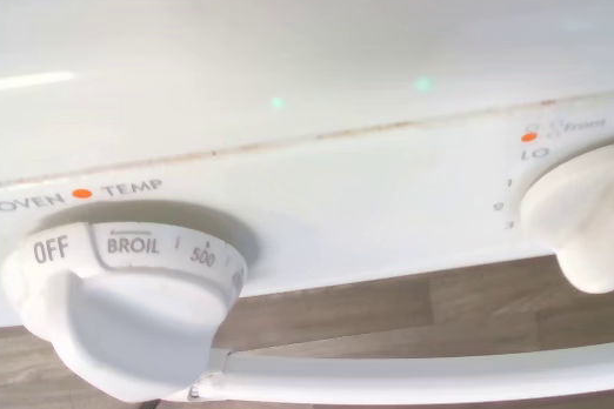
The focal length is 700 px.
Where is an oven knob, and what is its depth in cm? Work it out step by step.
Position in the image: (117, 323)
Opposite edges: (13, 250), (213, 338)
Apparent span = sqrt((213 - 13)^2 + (338 - 250)^2) = 219 px
True span: about 5.5 cm
Depth = focal length * true span / apparent span = 700 * 5.5 / 219 = 17.6 cm
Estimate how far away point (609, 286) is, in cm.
18.9
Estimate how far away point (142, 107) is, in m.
0.142
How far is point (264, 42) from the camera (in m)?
0.137
